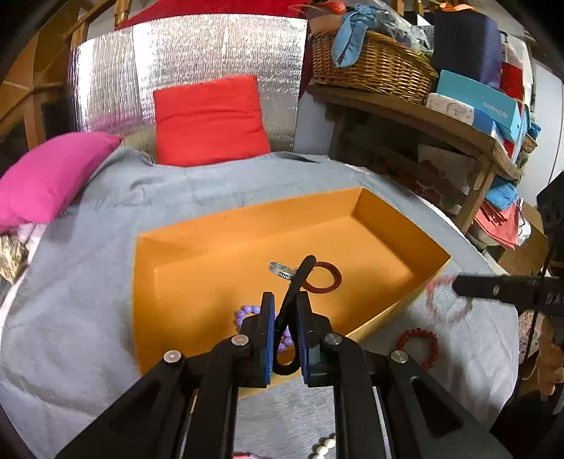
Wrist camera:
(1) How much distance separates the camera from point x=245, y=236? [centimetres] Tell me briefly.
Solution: 30.4 cm, roughly.
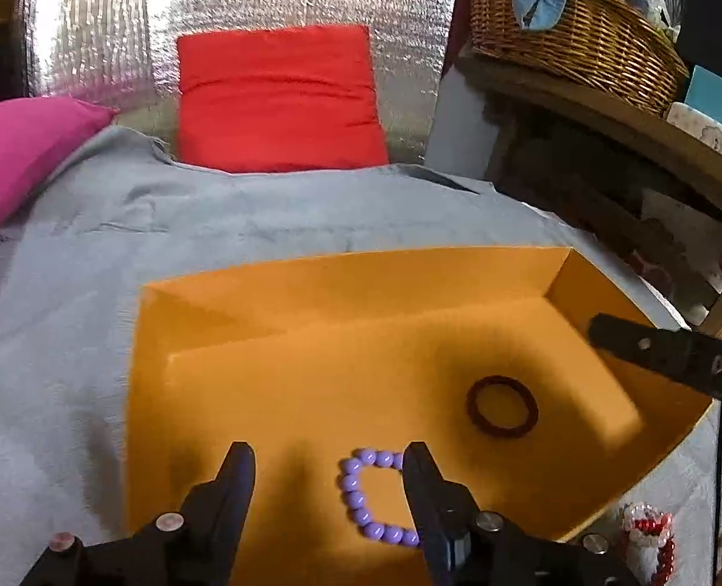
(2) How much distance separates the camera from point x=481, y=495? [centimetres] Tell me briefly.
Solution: 17.5 cm, roughly.
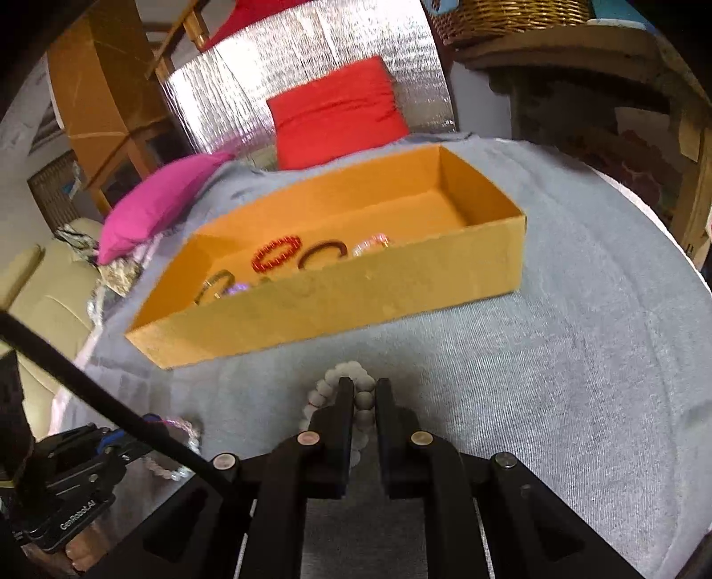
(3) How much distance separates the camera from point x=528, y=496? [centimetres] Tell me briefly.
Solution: 5.1 cm, roughly.
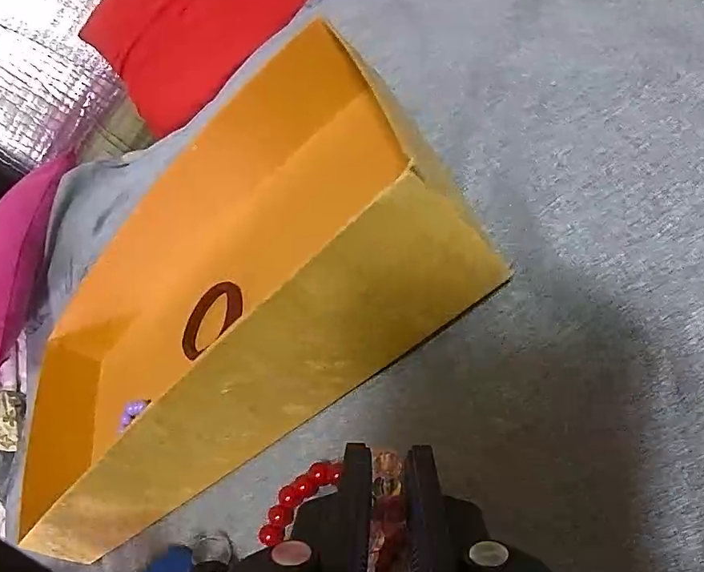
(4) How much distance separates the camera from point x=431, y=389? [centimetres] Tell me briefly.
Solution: 17.0 cm, roughly.
